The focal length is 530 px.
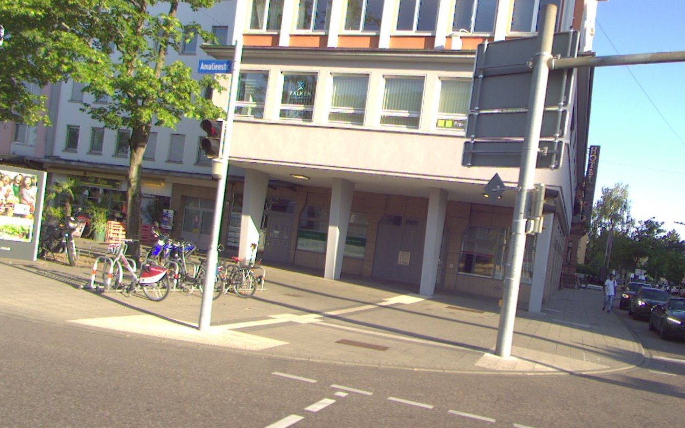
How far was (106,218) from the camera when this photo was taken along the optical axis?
28247mm

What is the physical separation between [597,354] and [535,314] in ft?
23.7

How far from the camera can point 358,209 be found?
26.4 m

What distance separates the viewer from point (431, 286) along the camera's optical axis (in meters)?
20.1

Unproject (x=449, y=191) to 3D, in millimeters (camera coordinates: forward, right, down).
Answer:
(20426, 4166, -850)

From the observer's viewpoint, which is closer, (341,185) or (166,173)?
(341,185)

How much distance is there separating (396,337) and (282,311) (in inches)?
120

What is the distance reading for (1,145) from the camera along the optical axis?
1459 inches

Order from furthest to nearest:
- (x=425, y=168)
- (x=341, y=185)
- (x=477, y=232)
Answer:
(x=477, y=232), (x=341, y=185), (x=425, y=168)

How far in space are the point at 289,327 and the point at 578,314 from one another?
588 inches

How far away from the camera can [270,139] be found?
20.6 m

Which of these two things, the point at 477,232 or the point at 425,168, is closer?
the point at 425,168

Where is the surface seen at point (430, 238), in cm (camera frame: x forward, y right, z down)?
(2008, 337, 89)

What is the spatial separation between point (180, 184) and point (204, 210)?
191cm

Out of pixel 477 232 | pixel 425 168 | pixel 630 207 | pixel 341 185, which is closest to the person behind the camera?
pixel 425 168

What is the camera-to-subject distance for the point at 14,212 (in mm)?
15119

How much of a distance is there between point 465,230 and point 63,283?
55.0 feet

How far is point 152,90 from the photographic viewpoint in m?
14.3

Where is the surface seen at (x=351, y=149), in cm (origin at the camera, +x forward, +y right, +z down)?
(1918, 37, -219)

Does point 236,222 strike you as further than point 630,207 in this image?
No

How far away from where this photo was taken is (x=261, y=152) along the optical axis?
20.8 metres

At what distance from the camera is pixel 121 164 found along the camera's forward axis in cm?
3293

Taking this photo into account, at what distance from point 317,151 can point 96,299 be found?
10.7 meters
